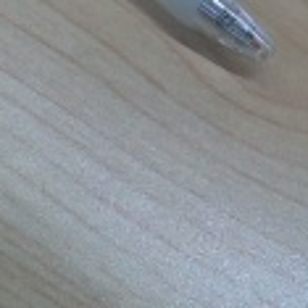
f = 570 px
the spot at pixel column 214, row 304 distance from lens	10 cm
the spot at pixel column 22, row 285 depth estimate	10 cm
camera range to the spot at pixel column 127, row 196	11 cm
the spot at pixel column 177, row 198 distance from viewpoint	11 cm
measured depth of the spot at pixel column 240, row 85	12 cm
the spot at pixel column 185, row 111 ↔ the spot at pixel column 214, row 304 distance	4 cm
